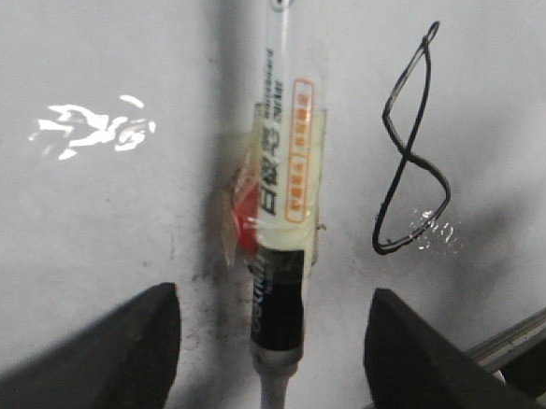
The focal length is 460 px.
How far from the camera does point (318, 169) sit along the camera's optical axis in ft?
0.384

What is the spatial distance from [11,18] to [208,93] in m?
0.047

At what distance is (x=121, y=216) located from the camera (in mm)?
117

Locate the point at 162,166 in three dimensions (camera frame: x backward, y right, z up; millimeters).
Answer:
(-120, -29, 10)

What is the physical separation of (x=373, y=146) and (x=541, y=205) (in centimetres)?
15.7

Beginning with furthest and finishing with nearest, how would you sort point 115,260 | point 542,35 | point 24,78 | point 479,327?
point 479,327
point 542,35
point 115,260
point 24,78

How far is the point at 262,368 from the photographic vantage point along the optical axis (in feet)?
0.418

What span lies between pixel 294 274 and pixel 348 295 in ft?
0.214

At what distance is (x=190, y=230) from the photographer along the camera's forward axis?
130mm

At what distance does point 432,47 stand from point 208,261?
11.6 cm

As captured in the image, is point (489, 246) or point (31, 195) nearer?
point (31, 195)

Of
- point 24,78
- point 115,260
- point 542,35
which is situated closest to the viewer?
point 24,78

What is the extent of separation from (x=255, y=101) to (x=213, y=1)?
1.13 inches

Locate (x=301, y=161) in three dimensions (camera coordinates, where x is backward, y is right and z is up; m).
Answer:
(-0.112, 0.007, 0.011)

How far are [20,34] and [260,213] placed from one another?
6.5 centimetres

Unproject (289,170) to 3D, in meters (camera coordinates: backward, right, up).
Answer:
(-0.112, 0.004, 0.008)

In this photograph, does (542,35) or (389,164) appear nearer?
(389,164)

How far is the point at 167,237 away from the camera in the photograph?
0.126 metres

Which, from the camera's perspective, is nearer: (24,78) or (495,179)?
(24,78)

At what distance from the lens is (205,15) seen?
0.382ft

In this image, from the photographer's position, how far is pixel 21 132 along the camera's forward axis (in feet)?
0.327

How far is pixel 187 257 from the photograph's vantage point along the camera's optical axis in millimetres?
132

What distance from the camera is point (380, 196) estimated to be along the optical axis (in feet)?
0.577
